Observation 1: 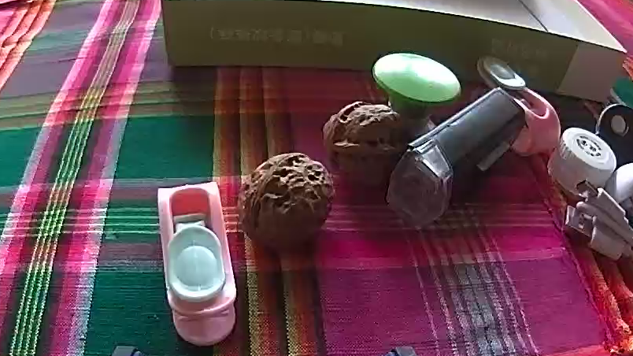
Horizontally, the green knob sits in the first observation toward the right.
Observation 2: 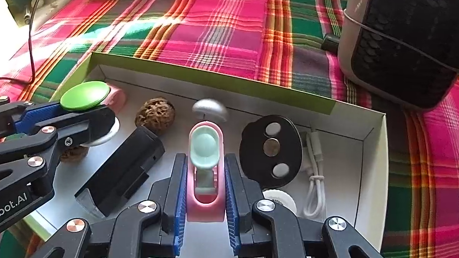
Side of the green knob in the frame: left.
